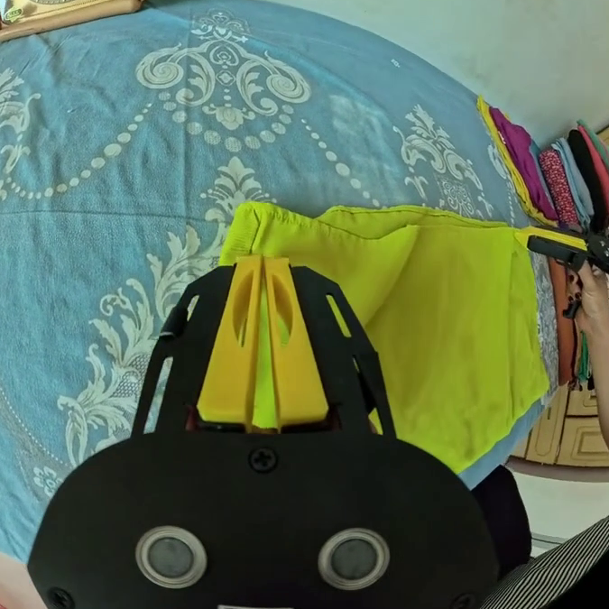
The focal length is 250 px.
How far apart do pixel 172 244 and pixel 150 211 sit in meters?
0.066

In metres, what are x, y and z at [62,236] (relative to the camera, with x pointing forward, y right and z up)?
(0.257, -0.364, 0.090)

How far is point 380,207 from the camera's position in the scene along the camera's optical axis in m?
0.500

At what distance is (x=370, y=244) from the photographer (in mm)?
418

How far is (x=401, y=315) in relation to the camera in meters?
0.479

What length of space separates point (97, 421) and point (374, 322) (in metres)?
0.474

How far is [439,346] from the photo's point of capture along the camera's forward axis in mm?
514

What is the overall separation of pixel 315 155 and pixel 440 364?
506 millimetres

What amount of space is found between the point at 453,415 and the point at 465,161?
0.780 meters

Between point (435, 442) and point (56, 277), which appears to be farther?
point (435, 442)

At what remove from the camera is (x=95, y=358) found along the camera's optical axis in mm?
272

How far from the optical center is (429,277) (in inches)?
20.37

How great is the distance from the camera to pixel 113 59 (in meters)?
0.274

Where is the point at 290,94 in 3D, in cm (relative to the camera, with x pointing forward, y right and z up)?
(44.2, -1.4, 46.8)

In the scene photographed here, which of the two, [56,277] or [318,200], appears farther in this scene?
[318,200]

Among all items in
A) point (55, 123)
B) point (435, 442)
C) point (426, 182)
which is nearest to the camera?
point (55, 123)

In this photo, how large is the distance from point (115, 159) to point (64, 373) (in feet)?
1.167

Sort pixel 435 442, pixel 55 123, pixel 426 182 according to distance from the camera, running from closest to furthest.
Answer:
pixel 55 123 < pixel 435 442 < pixel 426 182

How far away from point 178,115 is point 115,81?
7.66 inches

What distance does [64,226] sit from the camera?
0.845 ft

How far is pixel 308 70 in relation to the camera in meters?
0.472

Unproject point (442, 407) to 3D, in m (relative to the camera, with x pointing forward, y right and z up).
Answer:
(0.497, 0.304, -0.228)
